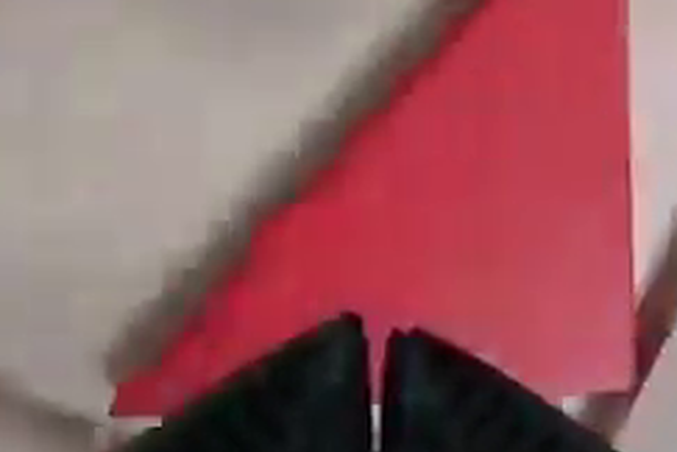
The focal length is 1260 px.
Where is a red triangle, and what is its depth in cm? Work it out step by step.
Position in the image: (469, 216)
Endpoints: (357, 130), (626, 385)
Apparent size = √((626 − 357)² + (385 − 130)²) = 371 px
Real size ≈ 5.2 cm
Depth = focal length × real size / apparent size = 1260 × 5.2 / 371 = 17.7 cm
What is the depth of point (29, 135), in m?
0.16
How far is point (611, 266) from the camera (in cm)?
17.1
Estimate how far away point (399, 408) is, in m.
0.12
